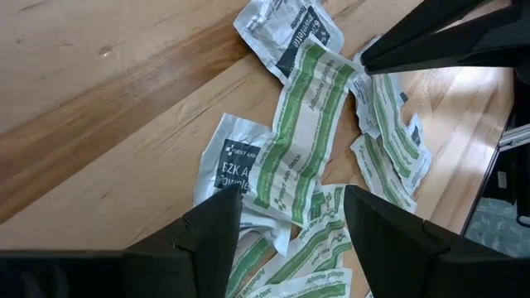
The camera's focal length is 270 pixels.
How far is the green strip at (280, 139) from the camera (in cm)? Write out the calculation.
Real span ≈ 8.0 cm
Opposite edges: (257, 204), (316, 44)
Span in the image = √((316 - 257)² + (204 - 44)²) = 171 px
Distance from the camera = focal length · real span / span in the image = 270 · 8.0 / 171 = 12.6 cm
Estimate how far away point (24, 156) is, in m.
0.07
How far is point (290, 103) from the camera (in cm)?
12.5
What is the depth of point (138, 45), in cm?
8.3
